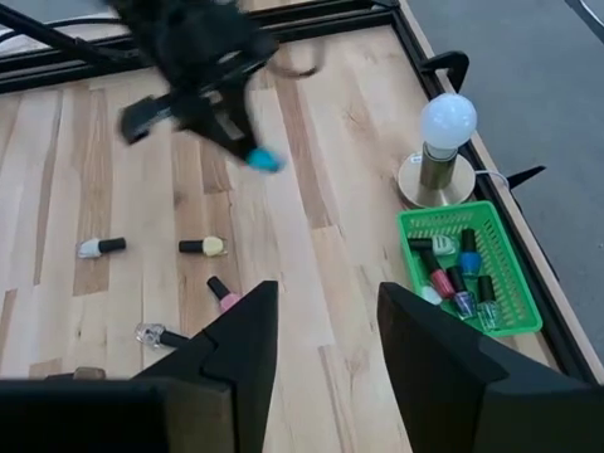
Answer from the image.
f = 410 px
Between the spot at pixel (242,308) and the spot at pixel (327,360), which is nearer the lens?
spot at pixel (242,308)

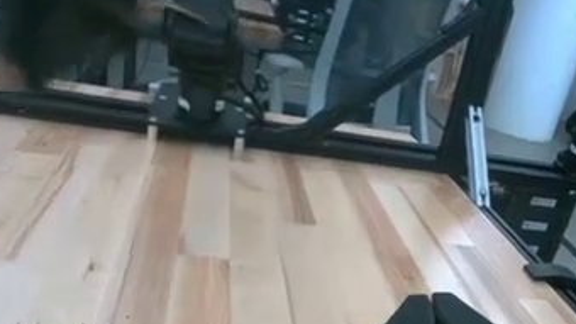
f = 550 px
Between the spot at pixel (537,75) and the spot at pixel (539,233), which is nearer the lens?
spot at pixel (539,233)

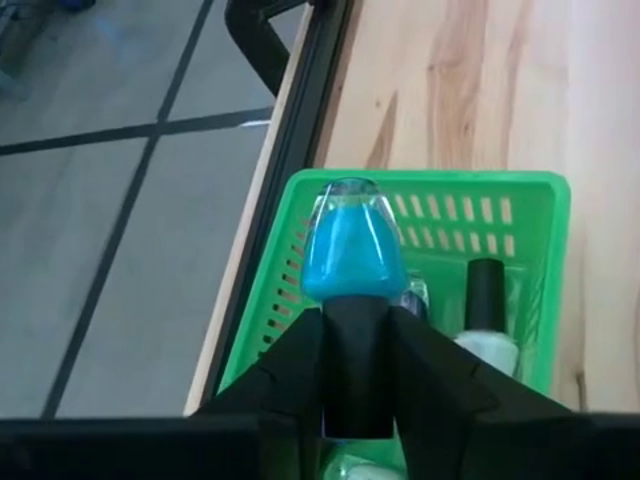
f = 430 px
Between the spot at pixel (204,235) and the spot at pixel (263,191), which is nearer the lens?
spot at pixel (263,191)

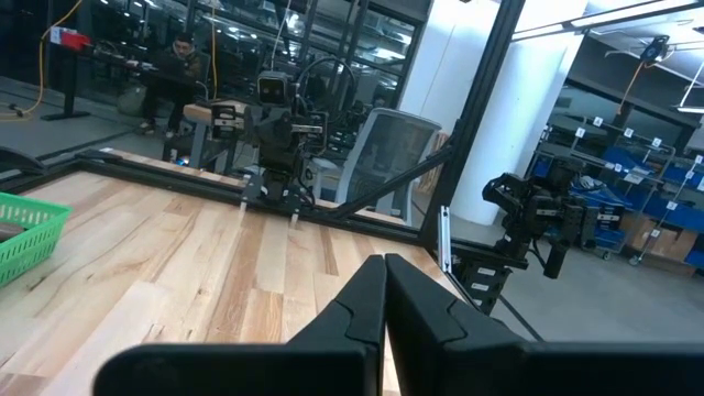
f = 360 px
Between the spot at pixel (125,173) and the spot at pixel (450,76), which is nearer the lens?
spot at pixel (125,173)

